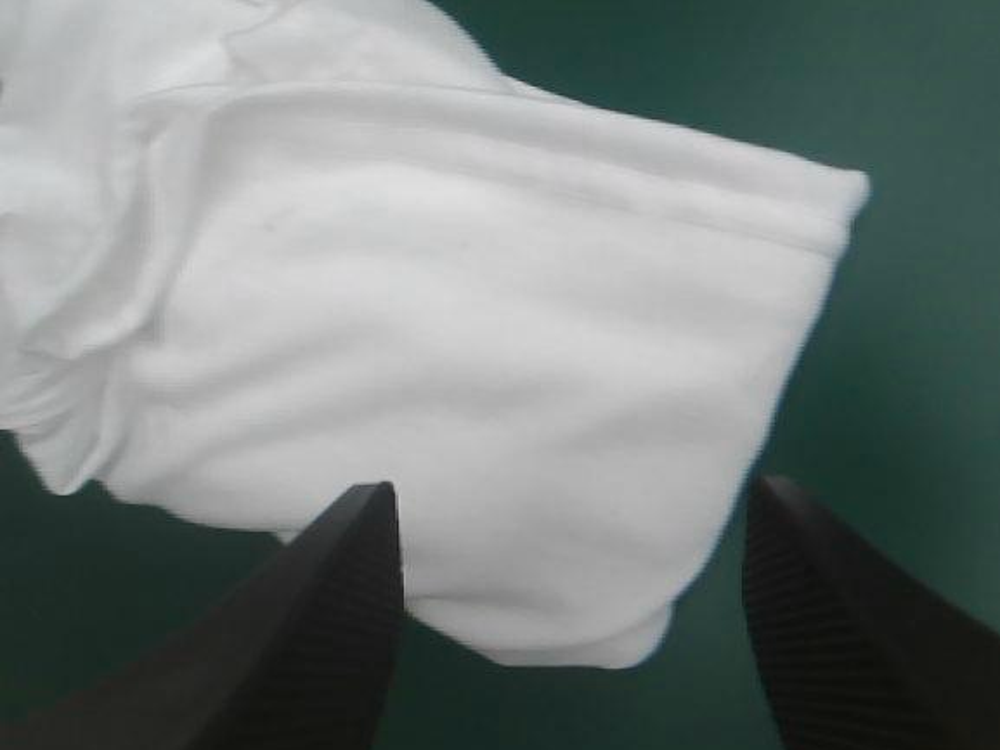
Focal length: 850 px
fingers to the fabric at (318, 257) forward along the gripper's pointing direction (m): 0.115
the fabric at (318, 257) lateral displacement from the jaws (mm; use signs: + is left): 64
